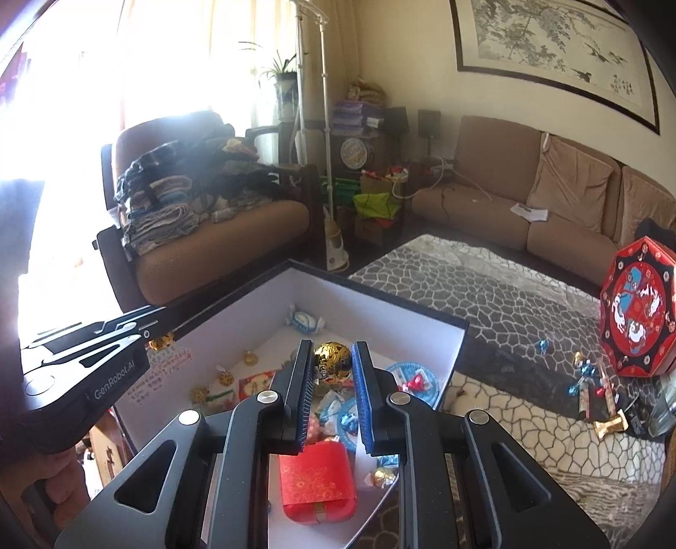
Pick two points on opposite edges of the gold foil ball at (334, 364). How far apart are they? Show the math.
Real size: about 1.9 cm
Opposite edges: (329, 341), (338, 380)
Size in the image = sqrt((338 - 329)^2 + (380 - 341)^2) = 40 px
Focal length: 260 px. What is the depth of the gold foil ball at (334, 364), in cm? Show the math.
Depth = focal length * real size / size in the image = 260 * 1.9 / 40 = 12.3 cm
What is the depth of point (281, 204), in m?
1.001
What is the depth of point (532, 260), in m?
0.915
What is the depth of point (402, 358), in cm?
35.5
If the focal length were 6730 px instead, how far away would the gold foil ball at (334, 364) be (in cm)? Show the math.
Depth = focal length * real size / size in the image = 6730 * 1.9 / 40 = 319.7 cm
